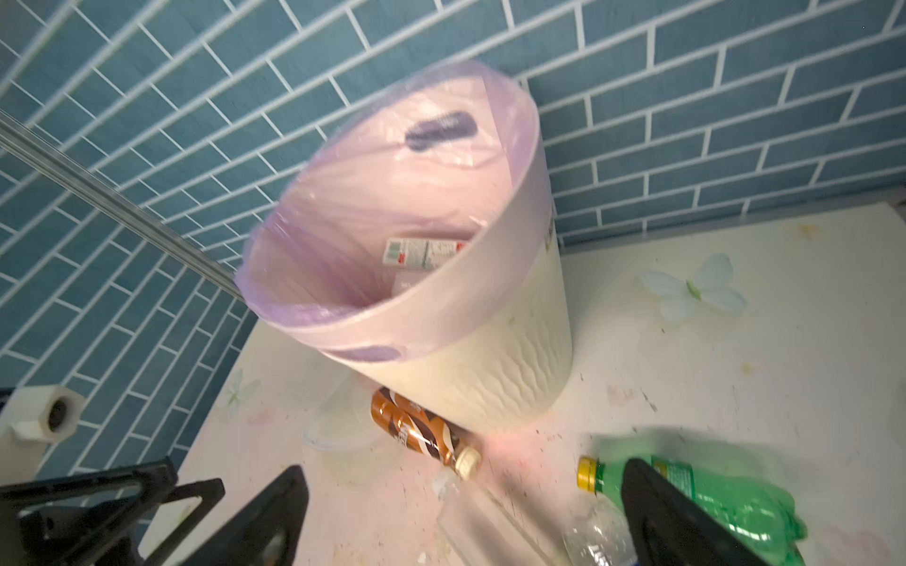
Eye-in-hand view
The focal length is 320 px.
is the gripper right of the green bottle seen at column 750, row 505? No
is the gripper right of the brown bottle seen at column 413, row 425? Yes
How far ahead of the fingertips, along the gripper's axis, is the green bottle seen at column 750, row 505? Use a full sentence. The forward offset of the green bottle seen at column 750, row 505 from the gripper's fingertips along the approach axis is 89 millimeters.
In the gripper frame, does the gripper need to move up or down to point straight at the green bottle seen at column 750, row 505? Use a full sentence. In the gripper's frame, pointing straight at the green bottle seen at column 750, row 505 requires the gripper to move down.
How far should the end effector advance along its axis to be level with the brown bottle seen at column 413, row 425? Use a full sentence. In the pointing direction, the distance still to close between the jaws and the brown bottle seen at column 413, row 425 is 235 millimeters.
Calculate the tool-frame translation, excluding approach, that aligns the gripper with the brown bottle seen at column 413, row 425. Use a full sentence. To line the gripper up with the brown bottle seen at column 413, row 425 in its own frame, it should move 57 millimeters to the left and 236 millimeters down.
